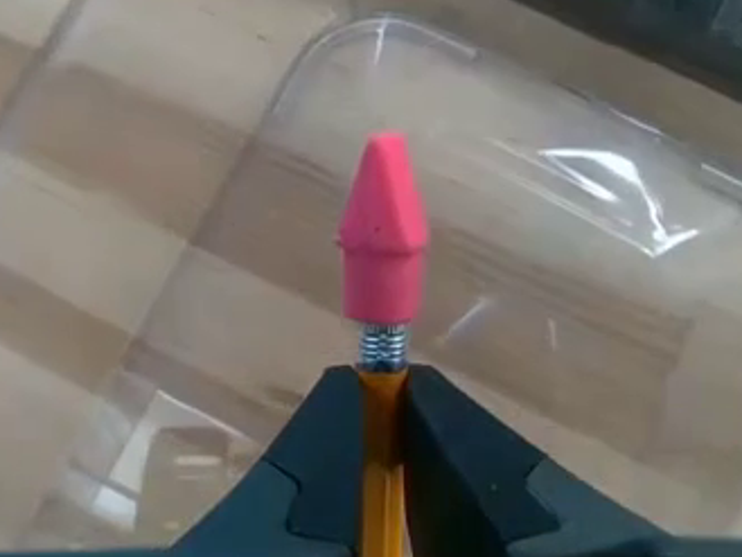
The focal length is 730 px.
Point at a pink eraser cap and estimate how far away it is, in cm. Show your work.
Position in the image: (382, 224)
Edge pixels: (383, 134), (383, 323)
Apparent span = 323 - 134 = 189 px
Real span ~ 2.5 cm
Depth = focal length * real span / apparent span = 730 * 2.5 / 189 = 9.7 cm
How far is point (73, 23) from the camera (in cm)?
20.0
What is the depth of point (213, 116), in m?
0.194
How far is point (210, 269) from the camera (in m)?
0.188
